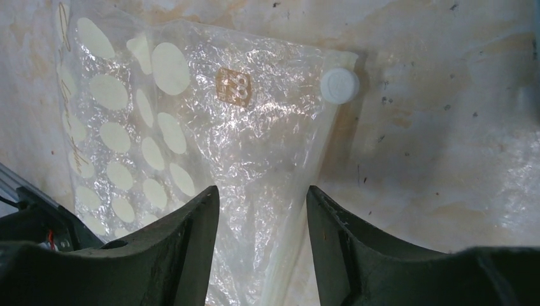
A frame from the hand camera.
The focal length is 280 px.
Input: Is point (385, 204) further back in the scene than point (326, 275)? (yes/no)
Output: Yes.
Input: Which one is deeper in the image, point (76, 54) or point (241, 57)?
Output: Point (76, 54).
Input: Let me know the depth of point (142, 120). In meters, please. Roughly is fine.
Output: Roughly 0.21 meters.
Input: Not the pixel distance, the real one: how far is point (241, 57) from point (76, 54) in meters? Roughly is fine.
Output: Roughly 0.14 meters.
Input: Estimate how far from the lens point (162, 13) is. In meters, please. Roughly is fine.
Output: Roughly 0.19 meters.
Input: camera to point (6, 158) distance pls
In meters, please. Roughly is fine.
Output: Roughly 0.51 meters.
